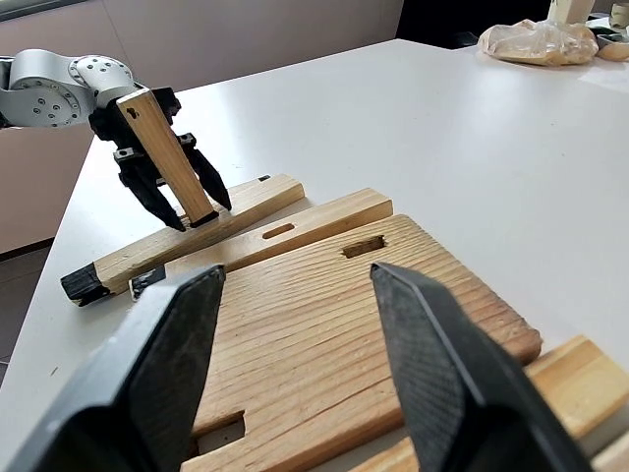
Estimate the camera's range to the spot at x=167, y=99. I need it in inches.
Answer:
Approximately 10.8 in.
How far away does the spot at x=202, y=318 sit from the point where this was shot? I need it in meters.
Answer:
0.085 m or so.
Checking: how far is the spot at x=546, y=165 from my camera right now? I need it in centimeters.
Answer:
The camera is 30.0 cm from the spot at x=546, y=165.
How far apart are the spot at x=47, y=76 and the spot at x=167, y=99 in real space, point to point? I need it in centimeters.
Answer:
It comes to 9.9 cm.
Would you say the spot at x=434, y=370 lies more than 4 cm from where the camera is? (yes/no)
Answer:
yes
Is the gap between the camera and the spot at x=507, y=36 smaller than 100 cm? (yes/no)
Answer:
yes
